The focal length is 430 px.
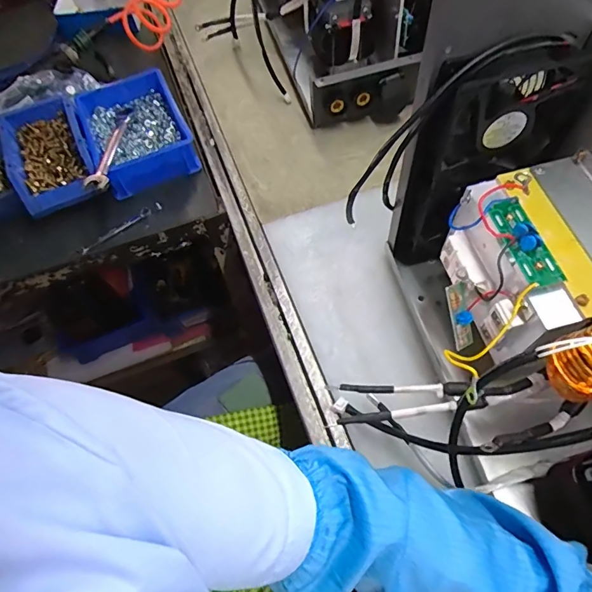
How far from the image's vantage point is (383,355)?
1.752 ft

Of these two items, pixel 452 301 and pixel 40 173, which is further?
pixel 40 173

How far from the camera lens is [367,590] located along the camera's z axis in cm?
31.5

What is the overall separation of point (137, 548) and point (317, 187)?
1.862 ft

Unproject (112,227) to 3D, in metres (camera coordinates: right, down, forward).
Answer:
(-0.279, -0.104, 0.653)

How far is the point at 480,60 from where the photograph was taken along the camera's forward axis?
35.5 centimetres

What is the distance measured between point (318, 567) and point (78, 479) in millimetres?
189

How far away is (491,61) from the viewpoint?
13.80 inches

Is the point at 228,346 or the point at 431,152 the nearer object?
the point at 431,152

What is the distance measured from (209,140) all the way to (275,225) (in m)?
0.229

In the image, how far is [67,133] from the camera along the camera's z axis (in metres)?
0.717

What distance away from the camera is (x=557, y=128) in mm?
421

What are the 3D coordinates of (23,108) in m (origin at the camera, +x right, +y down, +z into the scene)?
(-0.445, -0.306, 0.700)

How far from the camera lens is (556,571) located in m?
0.317

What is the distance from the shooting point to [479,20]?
339mm

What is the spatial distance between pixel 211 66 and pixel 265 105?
0.567ft

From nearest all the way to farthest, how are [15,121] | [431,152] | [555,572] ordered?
[555,572], [431,152], [15,121]

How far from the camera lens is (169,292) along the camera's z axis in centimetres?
104.4

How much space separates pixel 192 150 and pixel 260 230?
16.8cm

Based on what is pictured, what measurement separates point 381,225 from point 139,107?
462 mm

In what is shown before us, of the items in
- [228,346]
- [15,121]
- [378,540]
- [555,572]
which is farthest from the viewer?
[228,346]

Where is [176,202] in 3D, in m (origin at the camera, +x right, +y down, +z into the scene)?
(-0.184, -0.145, 0.665)
